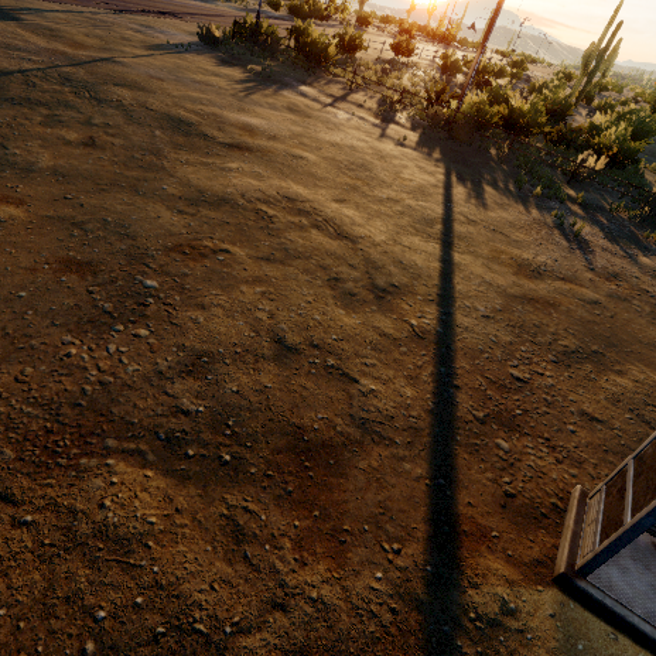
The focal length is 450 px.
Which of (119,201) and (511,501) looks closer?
(511,501)

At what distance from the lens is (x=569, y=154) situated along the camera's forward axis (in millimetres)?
20650

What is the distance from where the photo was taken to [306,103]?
15734 mm

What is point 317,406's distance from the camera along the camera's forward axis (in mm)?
4732

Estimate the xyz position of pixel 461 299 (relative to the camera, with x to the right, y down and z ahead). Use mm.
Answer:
(2142, -468, 7475)

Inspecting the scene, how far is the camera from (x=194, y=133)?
10316 mm

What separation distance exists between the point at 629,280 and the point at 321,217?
23.3 feet

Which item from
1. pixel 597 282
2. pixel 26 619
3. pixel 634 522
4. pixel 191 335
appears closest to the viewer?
pixel 26 619

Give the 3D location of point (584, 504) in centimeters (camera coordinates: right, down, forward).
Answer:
(245, 169, 448)

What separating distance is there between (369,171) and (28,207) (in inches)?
310

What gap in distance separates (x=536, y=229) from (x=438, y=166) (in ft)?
12.8

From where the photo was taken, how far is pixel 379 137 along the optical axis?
14.8 m

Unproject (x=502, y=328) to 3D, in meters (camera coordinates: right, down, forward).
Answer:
(2.65, 0.01, 7.10)

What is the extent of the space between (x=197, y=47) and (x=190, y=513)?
20561 millimetres

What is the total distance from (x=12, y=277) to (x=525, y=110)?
2178 centimetres

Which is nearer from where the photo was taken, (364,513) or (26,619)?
(26,619)

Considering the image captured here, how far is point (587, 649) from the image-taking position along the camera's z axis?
3506 millimetres

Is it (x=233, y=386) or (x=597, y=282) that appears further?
(x=597, y=282)

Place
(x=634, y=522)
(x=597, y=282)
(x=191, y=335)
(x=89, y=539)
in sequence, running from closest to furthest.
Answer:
1. (x=89, y=539)
2. (x=634, y=522)
3. (x=191, y=335)
4. (x=597, y=282)

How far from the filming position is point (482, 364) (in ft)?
20.3

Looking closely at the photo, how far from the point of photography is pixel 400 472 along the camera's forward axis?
435 centimetres

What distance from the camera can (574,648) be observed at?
349cm

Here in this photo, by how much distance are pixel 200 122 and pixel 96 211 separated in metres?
5.48
